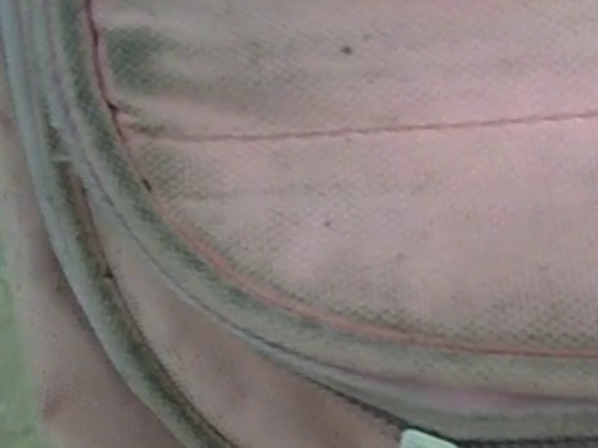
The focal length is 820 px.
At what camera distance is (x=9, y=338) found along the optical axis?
7.91 inches

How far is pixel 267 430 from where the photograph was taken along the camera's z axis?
0.112 m

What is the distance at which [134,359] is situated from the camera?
118 mm

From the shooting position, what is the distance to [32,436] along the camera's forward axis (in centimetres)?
19.4

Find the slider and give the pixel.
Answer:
(432, 446)

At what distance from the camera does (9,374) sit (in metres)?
0.199
